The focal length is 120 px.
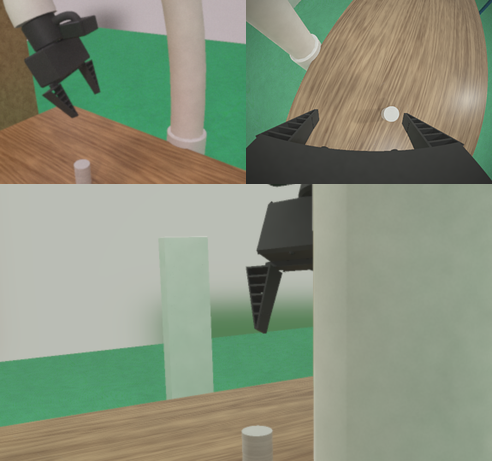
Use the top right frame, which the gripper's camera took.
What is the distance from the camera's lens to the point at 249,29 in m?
1.14

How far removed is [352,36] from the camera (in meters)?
0.30

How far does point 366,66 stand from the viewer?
283 mm

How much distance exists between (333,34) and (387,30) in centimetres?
14.6

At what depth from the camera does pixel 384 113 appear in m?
0.22

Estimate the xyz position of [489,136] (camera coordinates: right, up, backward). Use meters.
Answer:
(1.423, -0.521, -0.871)

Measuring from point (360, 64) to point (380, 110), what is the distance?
116mm

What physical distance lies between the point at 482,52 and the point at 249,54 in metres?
2.23

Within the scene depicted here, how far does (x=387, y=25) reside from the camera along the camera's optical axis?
0.31 metres

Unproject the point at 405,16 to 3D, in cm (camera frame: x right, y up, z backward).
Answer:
(11.4, 23.2, -31.5)

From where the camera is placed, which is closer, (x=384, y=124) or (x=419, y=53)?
(x=384, y=124)

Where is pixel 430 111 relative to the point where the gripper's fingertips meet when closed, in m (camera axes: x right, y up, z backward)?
(0.154, -0.019, -0.143)

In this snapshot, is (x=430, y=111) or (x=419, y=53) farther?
(x=419, y=53)

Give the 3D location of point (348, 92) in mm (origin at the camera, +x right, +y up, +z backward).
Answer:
(-45, -2, -272)

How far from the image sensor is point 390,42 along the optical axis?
0.970ft

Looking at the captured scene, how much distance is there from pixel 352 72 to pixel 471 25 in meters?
0.51

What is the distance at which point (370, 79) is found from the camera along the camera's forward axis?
0.911 feet

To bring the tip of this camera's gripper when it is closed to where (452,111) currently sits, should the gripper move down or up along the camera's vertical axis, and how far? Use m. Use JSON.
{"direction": "down", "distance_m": 0.025}

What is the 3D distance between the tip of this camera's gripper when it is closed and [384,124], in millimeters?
151

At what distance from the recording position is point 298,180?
2.9cm

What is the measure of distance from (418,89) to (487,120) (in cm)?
142.0

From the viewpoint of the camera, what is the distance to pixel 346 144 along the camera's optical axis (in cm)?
25.1

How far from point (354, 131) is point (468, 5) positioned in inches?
28.84
